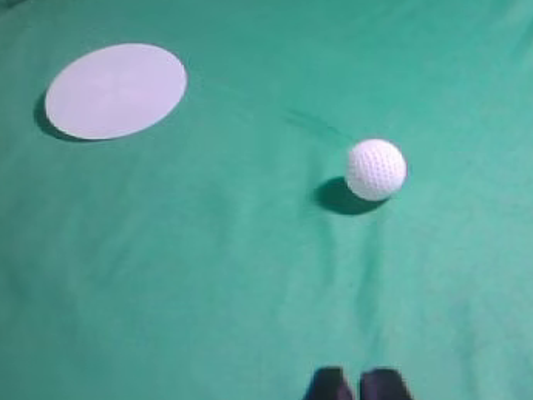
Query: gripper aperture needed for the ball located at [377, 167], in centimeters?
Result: 4.0 cm
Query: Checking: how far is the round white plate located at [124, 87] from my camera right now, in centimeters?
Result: 66.3 cm
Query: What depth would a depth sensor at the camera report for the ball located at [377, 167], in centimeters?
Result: 48.7 cm
